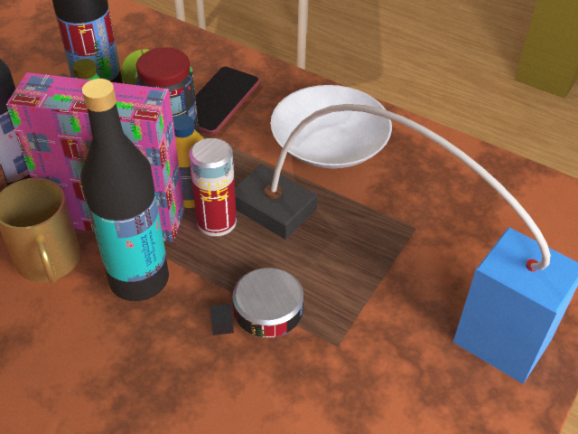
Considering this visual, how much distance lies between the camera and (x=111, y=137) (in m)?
0.78

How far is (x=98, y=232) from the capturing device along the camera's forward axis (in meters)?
0.87

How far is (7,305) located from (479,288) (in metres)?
0.56

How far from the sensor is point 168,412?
2.779 ft

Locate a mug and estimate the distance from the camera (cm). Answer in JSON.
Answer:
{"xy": [41, 238], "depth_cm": 89.8}

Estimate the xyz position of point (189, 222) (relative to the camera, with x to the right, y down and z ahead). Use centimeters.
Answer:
(-13.5, 0.8, 103.3)

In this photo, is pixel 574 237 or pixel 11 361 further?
pixel 574 237

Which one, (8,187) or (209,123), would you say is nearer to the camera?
(8,187)

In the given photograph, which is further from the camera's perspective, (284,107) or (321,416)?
(284,107)

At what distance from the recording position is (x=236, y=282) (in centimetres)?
96.7

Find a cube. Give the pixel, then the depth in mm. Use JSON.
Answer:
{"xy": [221, 319], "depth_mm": 900}

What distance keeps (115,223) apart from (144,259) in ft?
0.24

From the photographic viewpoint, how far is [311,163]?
1060 millimetres

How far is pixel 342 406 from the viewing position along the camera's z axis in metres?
0.85

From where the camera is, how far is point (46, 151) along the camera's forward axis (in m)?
0.92

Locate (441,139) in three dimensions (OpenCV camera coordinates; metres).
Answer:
(0.152, -0.077, 0.767)

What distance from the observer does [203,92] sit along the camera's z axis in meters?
1.21

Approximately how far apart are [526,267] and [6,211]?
2.023ft

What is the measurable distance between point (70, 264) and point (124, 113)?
22.6 cm
